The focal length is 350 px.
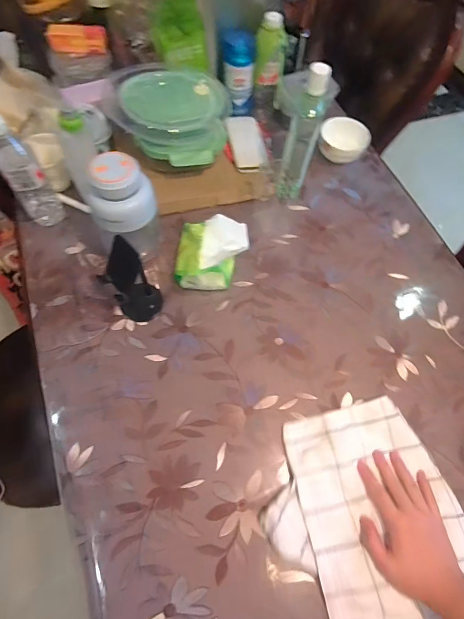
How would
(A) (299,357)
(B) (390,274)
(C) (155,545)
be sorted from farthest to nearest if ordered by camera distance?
(B) (390,274)
(A) (299,357)
(C) (155,545)

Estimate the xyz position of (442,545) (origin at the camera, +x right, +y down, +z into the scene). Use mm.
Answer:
(284, 318, 477)

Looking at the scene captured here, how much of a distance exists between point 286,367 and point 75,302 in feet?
1.359

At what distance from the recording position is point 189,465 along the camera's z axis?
0.560 meters

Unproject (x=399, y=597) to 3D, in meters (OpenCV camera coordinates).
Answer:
(0.227, 0.390, 0.480)

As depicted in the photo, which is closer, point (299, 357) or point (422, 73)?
point (299, 357)

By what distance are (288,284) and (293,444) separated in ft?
0.996

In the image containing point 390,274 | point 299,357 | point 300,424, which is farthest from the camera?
point 390,274

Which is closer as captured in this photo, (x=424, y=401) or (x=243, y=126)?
(x=424, y=401)

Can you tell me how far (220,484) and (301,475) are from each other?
0.127 m

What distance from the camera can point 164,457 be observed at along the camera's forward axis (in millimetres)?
562

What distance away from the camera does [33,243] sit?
0.703 meters

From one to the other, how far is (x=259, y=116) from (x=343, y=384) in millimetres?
706

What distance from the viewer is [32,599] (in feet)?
4.357

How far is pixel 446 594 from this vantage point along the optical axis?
1.408 ft

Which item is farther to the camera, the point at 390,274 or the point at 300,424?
the point at 390,274

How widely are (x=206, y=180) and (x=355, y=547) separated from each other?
733 mm

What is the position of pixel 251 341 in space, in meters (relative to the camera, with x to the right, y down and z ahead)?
(0.036, 0.058, 0.657)

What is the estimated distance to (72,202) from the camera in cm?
76.7

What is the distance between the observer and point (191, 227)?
2.284ft

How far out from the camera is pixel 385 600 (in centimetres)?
47.7

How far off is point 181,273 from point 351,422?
39.1cm

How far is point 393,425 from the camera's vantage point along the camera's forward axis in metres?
0.581
